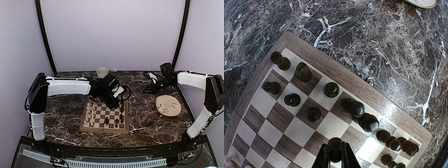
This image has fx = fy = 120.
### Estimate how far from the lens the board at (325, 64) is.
14.7 cm

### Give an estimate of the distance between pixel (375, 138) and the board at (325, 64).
11.5 cm

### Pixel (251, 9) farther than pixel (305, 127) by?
4.3 cm

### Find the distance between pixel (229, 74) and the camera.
16.7 cm

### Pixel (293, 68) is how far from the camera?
14.6 cm

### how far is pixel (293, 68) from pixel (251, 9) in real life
19.0 cm

